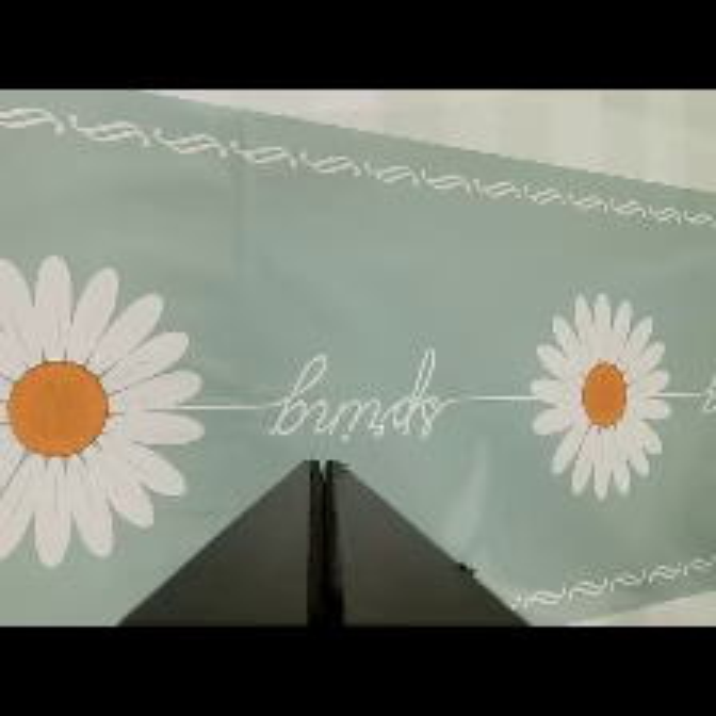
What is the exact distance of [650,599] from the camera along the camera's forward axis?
48.4 centimetres

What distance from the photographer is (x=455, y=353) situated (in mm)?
408

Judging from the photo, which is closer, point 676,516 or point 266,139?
point 266,139

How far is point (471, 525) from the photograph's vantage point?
41.3cm

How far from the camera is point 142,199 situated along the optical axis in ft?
1.064

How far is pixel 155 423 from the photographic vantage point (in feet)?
1.070

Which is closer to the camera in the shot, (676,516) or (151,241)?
(151,241)

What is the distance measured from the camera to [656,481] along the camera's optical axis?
48.7 cm

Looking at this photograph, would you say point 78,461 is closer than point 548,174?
Yes

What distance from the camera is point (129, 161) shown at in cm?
32.2

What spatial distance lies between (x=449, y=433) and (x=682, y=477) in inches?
7.66

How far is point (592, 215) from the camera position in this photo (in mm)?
459

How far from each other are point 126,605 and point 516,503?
8.61 inches

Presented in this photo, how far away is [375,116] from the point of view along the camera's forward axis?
1.258 feet

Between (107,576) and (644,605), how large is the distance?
33.7 cm

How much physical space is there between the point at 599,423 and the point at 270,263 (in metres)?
0.232

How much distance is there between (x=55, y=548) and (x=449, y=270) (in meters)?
0.234

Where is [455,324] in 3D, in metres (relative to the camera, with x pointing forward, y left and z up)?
(0.408, -0.065, 0.024)

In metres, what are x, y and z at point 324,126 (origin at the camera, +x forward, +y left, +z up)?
(0.369, 0.004, 0.118)

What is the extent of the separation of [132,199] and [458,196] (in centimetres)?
17.6

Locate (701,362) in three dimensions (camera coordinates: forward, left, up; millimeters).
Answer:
(510, -244, 5)
